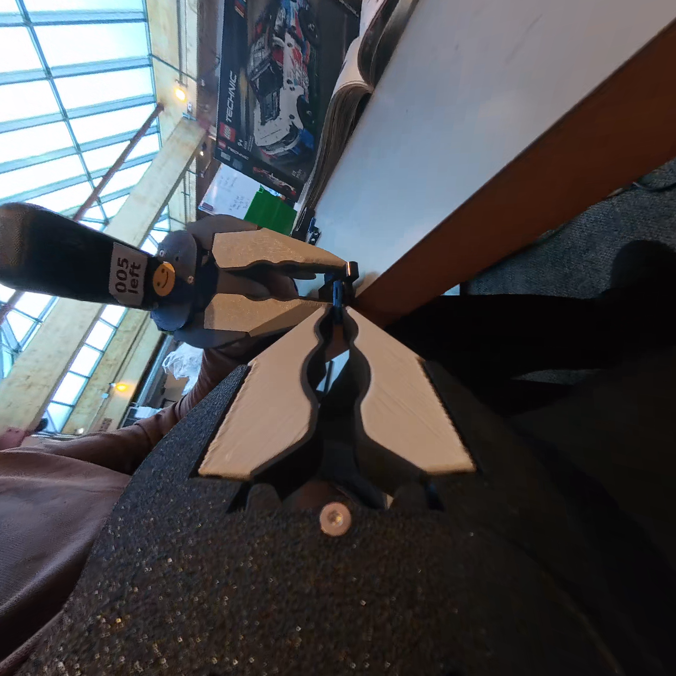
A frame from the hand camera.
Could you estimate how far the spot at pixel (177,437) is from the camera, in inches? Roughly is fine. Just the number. 3
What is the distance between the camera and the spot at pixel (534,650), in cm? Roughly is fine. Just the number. 4
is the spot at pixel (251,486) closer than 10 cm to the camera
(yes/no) yes
